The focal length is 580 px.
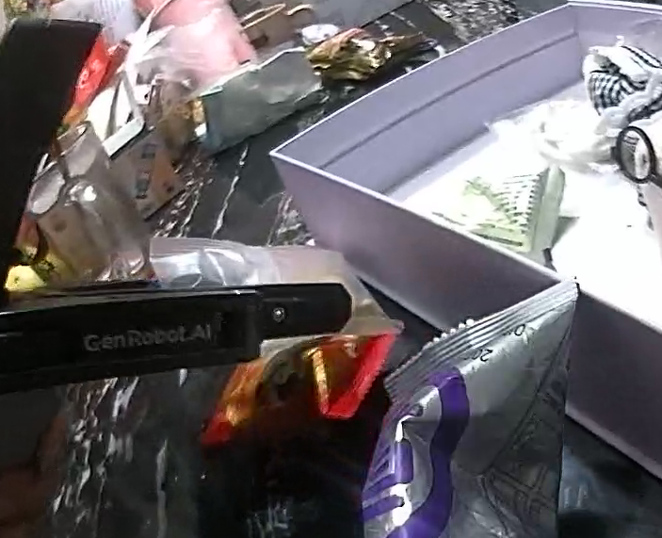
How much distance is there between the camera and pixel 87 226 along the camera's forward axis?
1.035ft

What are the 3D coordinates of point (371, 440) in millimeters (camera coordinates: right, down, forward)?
(13, 60, 196)

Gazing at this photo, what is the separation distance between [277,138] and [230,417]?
32.9 cm

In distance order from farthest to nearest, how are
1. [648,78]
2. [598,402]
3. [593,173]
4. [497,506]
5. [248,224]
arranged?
[248,224]
[593,173]
[648,78]
[598,402]
[497,506]

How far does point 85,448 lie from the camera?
0.27 m

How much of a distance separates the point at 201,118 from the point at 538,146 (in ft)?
1.07

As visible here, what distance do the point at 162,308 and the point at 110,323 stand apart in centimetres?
1.4

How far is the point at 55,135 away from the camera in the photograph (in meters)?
0.14

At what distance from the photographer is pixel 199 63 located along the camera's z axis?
53.1 cm

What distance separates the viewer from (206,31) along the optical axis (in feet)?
1.72

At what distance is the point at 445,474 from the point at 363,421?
0.11 m

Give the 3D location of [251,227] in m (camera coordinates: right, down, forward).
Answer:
(-0.050, -0.027, 0.366)

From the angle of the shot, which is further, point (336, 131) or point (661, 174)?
point (336, 131)

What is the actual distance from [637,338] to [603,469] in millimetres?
54

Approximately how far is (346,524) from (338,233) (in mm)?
130

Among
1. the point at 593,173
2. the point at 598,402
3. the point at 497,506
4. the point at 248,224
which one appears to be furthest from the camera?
the point at 248,224

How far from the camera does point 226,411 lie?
19.7cm

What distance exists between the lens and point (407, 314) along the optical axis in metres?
0.24

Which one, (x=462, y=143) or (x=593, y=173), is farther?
(x=462, y=143)

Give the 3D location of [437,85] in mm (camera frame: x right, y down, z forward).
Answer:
(53, -103, 309)

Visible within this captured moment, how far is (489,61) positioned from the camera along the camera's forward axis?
12.56 inches

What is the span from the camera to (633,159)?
0.17 metres

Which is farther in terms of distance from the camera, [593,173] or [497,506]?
[593,173]
